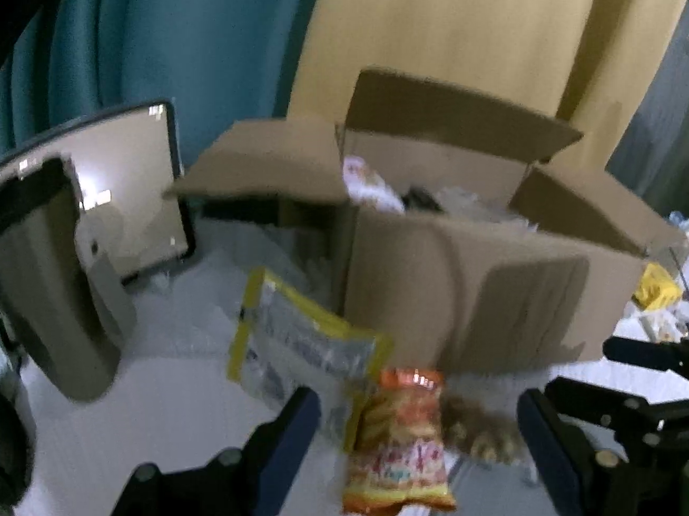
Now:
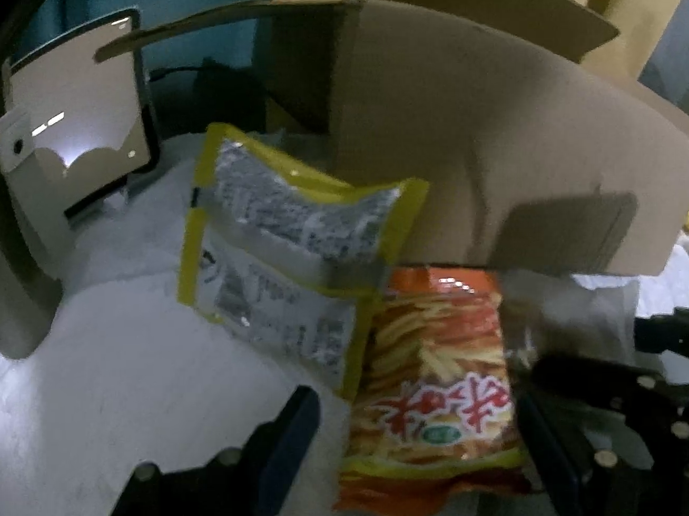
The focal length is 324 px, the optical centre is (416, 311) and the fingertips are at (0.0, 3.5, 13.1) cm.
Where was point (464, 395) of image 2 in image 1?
[414, 453]
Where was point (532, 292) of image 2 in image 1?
[471, 391]
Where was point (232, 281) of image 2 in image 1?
[272, 374]
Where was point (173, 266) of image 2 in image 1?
[221, 352]
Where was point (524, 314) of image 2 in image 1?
[460, 408]
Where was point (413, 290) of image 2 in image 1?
[387, 387]
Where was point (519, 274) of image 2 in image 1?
[461, 378]
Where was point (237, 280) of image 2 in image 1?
[276, 375]
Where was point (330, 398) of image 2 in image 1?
[336, 451]
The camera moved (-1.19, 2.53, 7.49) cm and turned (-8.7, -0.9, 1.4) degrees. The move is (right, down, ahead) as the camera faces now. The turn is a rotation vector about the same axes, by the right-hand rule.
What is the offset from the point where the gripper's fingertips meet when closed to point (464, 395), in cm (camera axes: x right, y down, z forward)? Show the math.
In image 1: (414, 453)
Lens distortion: small
Corrected for the turn = (414, 453) rotated by (8.7, 0.9, -1.4) degrees = (422, 398)
Parallax in x = 422 − 464 = -42 px
Pixels from centre = 422 − 416 = 6 px
Depth = (focal length × move right − pixels from centre × move ahead) ÷ parallax = (324 × (-1.19) − 6 × 7.49) ÷ (-42) = (-385.56 − 44.94) ÷ (-42) = -430.5 ÷ (-42) = 10.2 cm
Right of the camera = (x − centre x) × depth ÷ focal length = (464 − 416) × 10.2 ÷ 324 = 1.5 cm
Down from the camera = (y − centre y) × depth ÷ focal length = (395 − 311) × 10.2 ÷ 324 = 2.6 cm
From the fingertips = (right, down, depth) − fingertips = (1.5, 2.6, 10.2) − (0.0, 3.5, 13.1) = (1.5, -0.9, -2.9) cm
Would closing now pinch that exact spot? maybe
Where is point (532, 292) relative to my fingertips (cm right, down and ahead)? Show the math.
In image 1: (471, 391)
Lens distortion: small
Corrected for the turn = (471, 391) rotated by (8.7, 0.9, -1.4) degrees = (476, 339)
Parallax in x = 476 − 532 = -56 px
Pixels from centre = 476 − 416 = 60 px
Depth = (focal length × move right − pixels from centre × move ahead) ÷ parallax = (324 × (-1.19) − 60 × 7.49) ÷ (-56) = (-385.56 − 449.4) ÷ (-56) = -834.96 ÷ (-56) = 14.9 cm
Right of the camera ≈ 5.6 cm
Down from the camera ≈ -0.9 cm
From the fingertips = (right, down, depth) − fingertips = (5.6, -0.9, 14.9) − (0.0, 3.5, 13.1) = (5.6, -4.4, 1.8) cm
Would closing now pinch that exact spot? no
